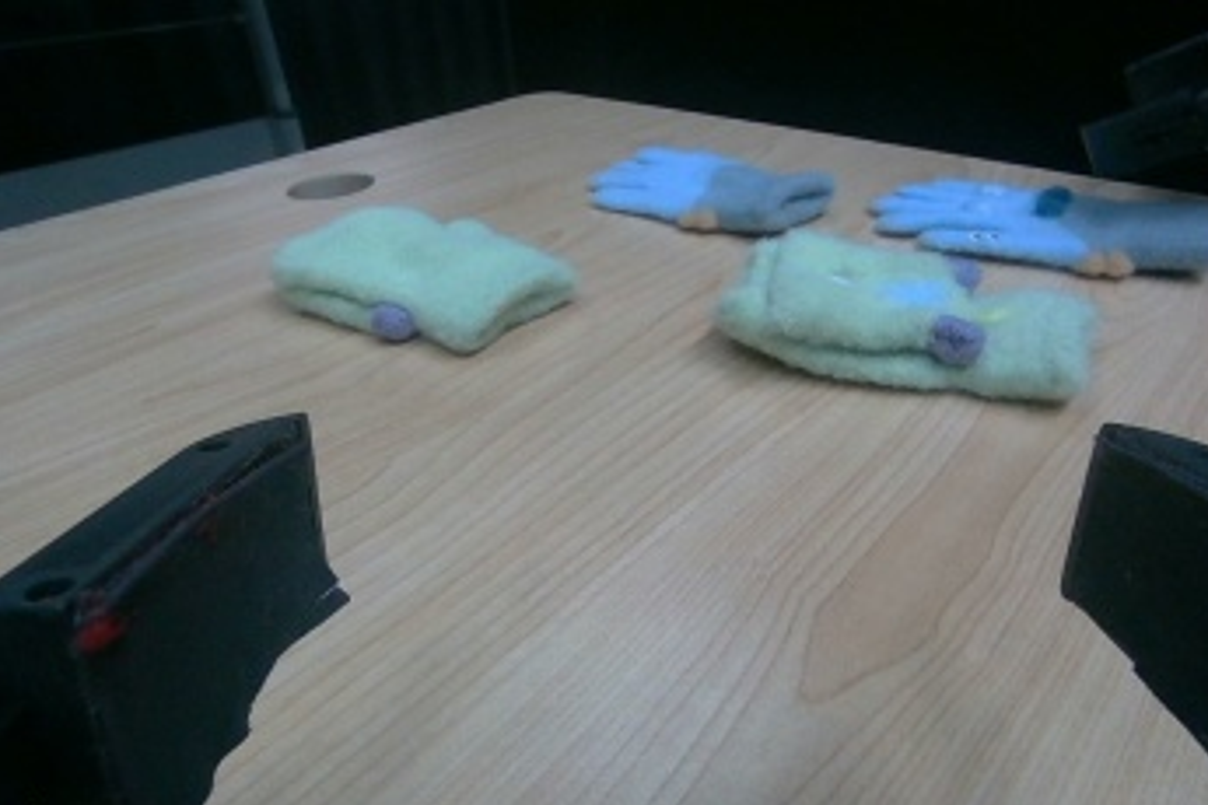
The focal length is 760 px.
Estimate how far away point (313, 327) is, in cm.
28.8
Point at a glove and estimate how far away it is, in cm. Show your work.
Pixel: (698, 190)
Edge pixels: (593, 181), (827, 202)
Apparent span = √((827 − 593)² + (202 − 181)²) = 235 px
Real span ≈ 12.3 cm
Distance = focal length × real span ÷ apparent span = 760 × 12.3 ÷ 235 = 39.8 cm
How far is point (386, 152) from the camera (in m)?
0.50
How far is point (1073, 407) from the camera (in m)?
0.22
